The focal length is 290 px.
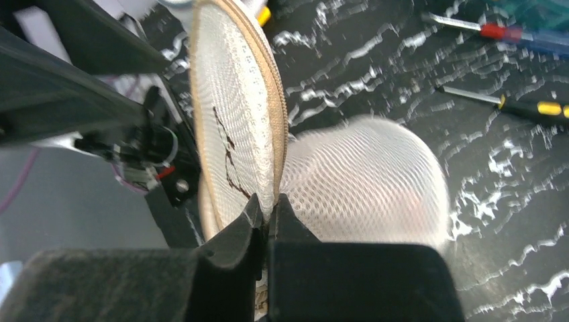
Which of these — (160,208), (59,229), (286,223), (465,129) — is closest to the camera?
(286,223)

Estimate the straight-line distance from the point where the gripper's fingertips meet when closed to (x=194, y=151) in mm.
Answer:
358

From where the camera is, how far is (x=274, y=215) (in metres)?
0.106

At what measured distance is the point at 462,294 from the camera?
330 millimetres

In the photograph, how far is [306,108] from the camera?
0.427 metres

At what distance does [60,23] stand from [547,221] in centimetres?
49.4

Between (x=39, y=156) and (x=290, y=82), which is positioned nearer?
(x=290, y=82)

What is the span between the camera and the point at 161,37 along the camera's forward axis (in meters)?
0.541

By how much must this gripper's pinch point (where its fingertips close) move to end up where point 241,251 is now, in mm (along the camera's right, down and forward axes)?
(-3, 5, -76)

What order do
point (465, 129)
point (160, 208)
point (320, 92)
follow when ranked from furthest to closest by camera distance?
1. point (160, 208)
2. point (320, 92)
3. point (465, 129)

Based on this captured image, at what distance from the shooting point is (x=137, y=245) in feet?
1.588

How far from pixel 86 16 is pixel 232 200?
0.173m

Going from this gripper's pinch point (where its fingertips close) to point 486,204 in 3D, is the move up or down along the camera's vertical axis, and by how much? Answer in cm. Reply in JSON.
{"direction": "down", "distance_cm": 2.9}

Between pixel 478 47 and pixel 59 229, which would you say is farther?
pixel 59 229

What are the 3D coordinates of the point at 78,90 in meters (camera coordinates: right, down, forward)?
(-0.113, -0.040, 0.158)

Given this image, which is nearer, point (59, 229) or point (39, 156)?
point (59, 229)

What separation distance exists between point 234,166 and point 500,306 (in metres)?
0.344

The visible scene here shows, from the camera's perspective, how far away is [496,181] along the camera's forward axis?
338 mm

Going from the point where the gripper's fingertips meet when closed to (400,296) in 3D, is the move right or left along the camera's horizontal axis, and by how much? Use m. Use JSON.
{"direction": "right", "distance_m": 0.020}

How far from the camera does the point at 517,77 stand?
0.347m

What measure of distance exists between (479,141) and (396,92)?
0.382 ft

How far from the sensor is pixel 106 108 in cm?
16.7

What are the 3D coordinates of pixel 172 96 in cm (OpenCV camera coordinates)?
(-19.8, -11.9, 51.0)

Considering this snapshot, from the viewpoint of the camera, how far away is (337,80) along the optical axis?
41.8cm

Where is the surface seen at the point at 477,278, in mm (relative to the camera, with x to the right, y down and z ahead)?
(219, 130, 328)

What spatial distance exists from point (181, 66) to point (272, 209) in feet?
1.571
